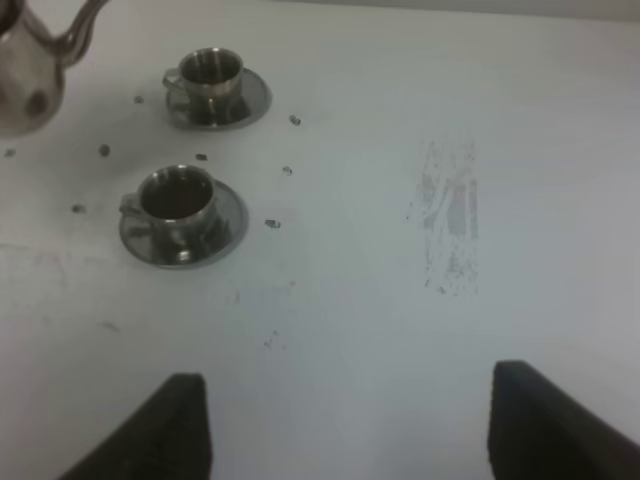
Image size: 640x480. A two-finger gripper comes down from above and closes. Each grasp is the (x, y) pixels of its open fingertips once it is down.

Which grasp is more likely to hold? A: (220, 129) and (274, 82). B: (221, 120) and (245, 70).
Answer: B

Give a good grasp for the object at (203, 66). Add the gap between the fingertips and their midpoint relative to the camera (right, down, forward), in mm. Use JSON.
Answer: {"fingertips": [[180, 119], [264, 84]], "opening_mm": 89, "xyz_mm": [-87, -132, 558]}

